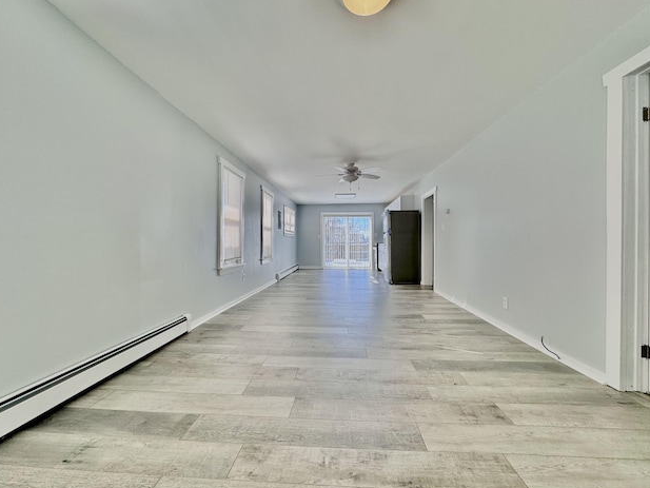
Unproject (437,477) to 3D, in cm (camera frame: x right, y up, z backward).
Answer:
(45, -94, -110)

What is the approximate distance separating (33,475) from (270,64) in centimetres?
256

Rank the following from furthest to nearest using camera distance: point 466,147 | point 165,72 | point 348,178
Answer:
1. point 348,178
2. point 466,147
3. point 165,72

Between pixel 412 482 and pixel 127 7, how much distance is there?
2.73m

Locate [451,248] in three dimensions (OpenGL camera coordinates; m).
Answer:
(2.05, -0.06, -4.41)

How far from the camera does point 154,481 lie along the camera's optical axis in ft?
3.54

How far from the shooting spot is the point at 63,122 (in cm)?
159

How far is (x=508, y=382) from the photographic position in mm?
1845

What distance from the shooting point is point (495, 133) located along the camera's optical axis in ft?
9.97

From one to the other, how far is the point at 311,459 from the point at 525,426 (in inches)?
43.4

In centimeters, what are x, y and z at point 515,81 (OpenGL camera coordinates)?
(158, 135, -224)

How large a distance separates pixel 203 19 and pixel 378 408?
8.12 ft

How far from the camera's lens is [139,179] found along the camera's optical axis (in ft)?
7.24

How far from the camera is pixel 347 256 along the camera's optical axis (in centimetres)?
1003

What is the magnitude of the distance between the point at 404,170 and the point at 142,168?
14.0ft

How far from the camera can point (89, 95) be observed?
5.76 feet

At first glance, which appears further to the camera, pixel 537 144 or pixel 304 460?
pixel 537 144

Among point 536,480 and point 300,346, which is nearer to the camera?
point 536,480

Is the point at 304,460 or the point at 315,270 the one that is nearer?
the point at 304,460

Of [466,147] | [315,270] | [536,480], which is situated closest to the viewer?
[536,480]

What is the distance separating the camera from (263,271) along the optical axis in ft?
19.2

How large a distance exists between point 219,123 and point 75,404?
272 centimetres

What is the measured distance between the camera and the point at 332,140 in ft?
11.6
